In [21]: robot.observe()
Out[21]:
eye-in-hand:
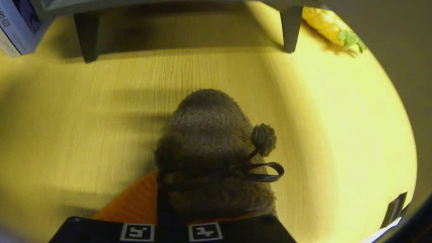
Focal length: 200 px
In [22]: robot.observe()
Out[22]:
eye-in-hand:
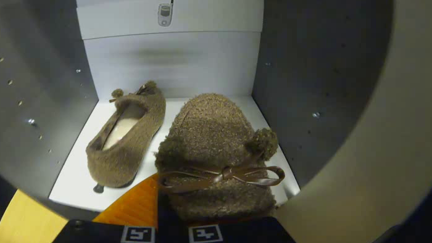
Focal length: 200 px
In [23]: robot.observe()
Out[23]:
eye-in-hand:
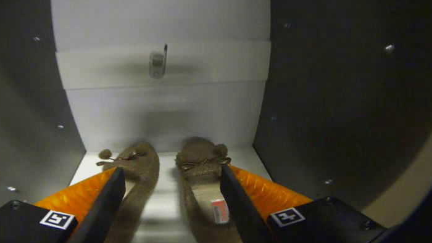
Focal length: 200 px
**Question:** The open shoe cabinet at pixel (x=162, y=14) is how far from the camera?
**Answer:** 23.4 cm

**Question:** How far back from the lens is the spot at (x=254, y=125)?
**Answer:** 39.0 cm

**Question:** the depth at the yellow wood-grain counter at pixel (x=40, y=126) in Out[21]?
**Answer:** 21.0 cm

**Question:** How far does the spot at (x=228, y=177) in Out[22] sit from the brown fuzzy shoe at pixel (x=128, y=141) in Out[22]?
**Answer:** 16.4 cm

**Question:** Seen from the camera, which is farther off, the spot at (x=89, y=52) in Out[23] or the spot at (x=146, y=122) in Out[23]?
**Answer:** The spot at (x=146, y=122) in Out[23]

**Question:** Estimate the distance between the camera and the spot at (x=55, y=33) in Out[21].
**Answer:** 29.4 cm

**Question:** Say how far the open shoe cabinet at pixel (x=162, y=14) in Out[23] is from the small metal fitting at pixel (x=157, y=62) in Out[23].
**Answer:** 8.3 cm

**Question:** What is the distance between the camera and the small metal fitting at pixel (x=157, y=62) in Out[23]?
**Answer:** 27.6 cm

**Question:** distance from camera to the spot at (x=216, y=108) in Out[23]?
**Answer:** 34.8 cm

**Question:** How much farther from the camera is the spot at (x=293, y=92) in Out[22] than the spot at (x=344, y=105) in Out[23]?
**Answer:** 10.8 cm

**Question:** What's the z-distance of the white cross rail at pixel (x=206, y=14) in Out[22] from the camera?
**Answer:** 30.3 cm

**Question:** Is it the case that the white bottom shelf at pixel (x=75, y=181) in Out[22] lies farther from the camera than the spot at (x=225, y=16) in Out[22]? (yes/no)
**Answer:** No

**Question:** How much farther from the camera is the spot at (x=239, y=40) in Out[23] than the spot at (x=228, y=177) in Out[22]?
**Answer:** 15.9 cm

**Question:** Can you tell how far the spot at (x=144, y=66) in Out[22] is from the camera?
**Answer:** 35.8 cm

